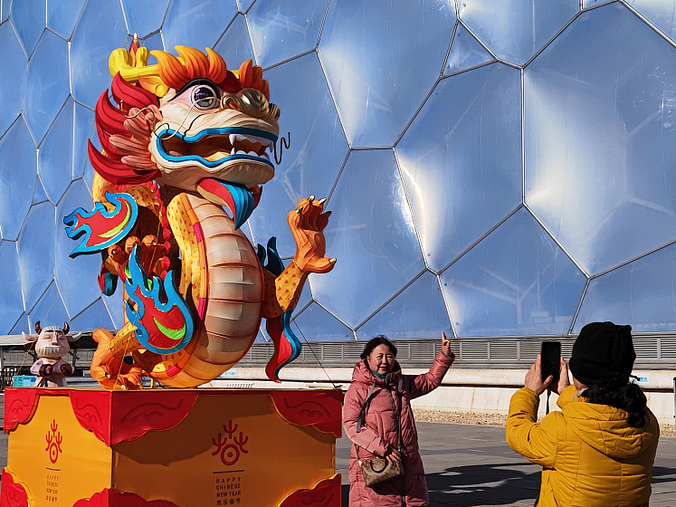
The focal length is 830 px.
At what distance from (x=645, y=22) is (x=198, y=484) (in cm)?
1025

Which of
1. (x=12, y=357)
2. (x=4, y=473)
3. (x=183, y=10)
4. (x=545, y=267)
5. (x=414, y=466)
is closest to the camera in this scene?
(x=414, y=466)

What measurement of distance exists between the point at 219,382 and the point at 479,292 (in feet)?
21.4

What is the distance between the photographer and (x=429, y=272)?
46.6 feet

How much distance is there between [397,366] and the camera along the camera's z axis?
4747 mm

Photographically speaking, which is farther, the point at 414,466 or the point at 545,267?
the point at 545,267

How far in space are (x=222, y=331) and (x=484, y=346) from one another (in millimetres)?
8523

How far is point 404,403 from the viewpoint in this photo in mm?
4611

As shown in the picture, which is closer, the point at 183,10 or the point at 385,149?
the point at 385,149

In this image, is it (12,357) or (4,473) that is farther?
(12,357)

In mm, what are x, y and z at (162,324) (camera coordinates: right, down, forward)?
(-1042, 422, 4898)

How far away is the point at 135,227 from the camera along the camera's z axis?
549 centimetres

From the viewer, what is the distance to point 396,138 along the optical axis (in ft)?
48.5

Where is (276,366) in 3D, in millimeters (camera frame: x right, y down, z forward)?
(-398, 729, 5342)

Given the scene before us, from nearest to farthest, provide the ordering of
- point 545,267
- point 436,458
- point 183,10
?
point 436,458 < point 545,267 < point 183,10

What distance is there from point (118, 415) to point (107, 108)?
2.31 metres

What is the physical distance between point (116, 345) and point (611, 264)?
8604mm

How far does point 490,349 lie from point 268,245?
776cm

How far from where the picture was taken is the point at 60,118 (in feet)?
76.6

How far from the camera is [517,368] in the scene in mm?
12135

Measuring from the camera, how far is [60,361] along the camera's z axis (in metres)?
11.5

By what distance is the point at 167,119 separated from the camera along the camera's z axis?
5.24 meters

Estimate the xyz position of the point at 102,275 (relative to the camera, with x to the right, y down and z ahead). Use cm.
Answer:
(-171, 16, 600)
